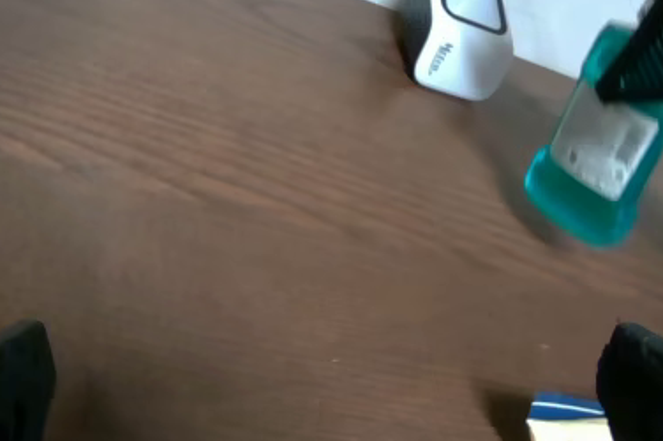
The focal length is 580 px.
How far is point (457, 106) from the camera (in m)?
0.528
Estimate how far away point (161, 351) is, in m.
0.246
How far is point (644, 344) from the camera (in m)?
0.084
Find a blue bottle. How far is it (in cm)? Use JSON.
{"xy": [591, 170], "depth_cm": 35.8}
